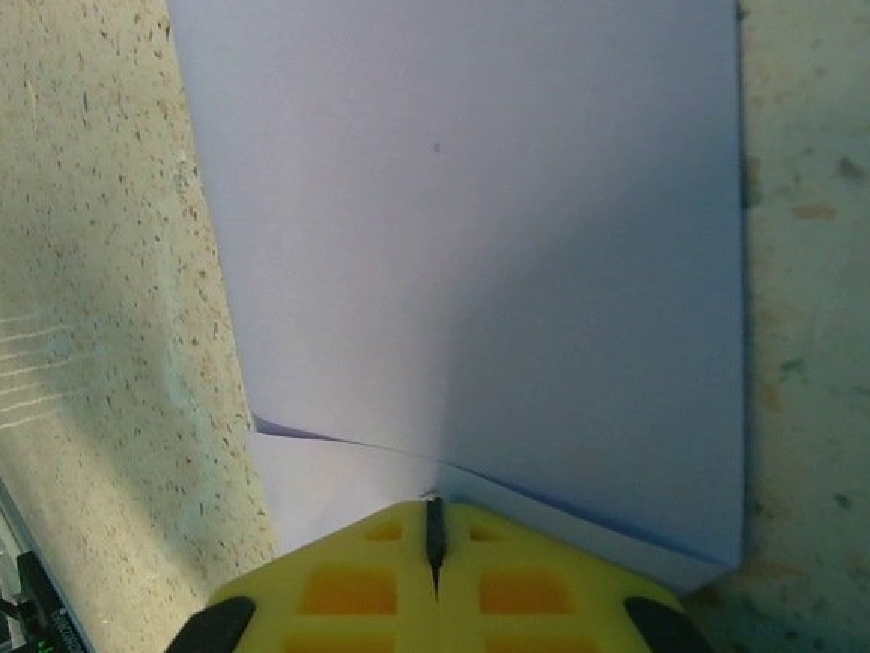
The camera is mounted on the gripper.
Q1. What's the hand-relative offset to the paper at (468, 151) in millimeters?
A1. right: 4 mm, up: 57 mm, forward: 12 mm

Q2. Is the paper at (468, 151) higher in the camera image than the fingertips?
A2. yes

